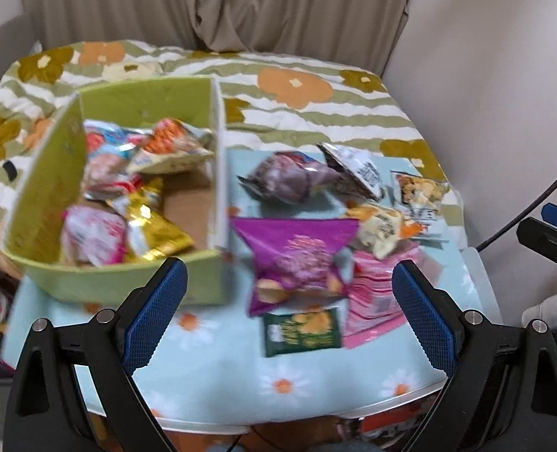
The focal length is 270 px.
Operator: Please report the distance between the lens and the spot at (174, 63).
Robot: 94.8 cm
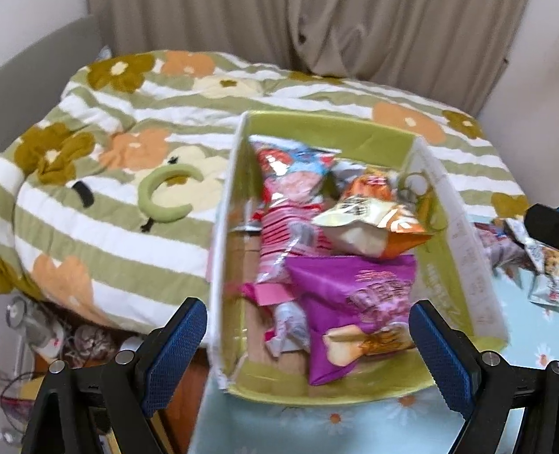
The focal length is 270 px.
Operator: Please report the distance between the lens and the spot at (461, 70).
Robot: 102.3 cm
